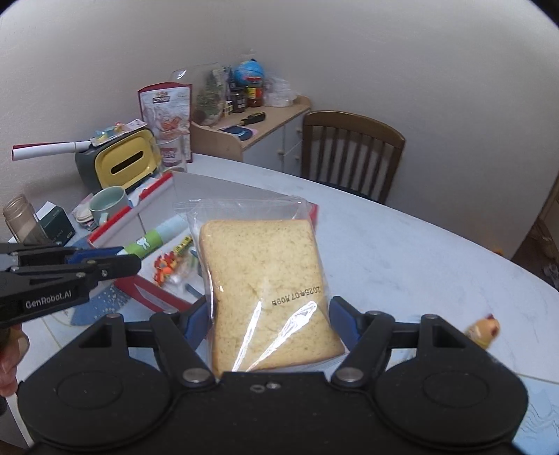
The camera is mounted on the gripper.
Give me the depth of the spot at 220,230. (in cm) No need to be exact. The camera is 15 cm from the spot at 220,230.
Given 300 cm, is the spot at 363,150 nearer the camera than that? Yes.
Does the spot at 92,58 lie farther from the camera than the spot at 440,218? No.
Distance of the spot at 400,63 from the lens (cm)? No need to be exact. 78 cm or so.
